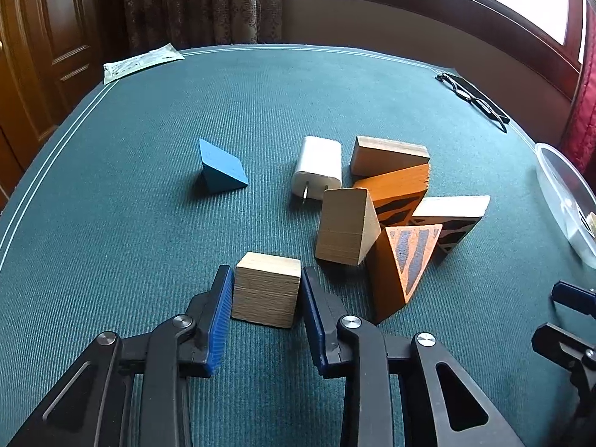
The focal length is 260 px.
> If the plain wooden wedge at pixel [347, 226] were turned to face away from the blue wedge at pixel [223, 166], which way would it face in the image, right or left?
right
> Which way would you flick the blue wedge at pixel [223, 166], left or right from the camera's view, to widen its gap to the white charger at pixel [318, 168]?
left
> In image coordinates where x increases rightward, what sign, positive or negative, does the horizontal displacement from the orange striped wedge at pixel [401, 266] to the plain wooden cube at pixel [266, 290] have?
negative
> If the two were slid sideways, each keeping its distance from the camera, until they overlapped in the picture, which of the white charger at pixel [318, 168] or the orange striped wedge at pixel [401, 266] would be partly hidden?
the white charger
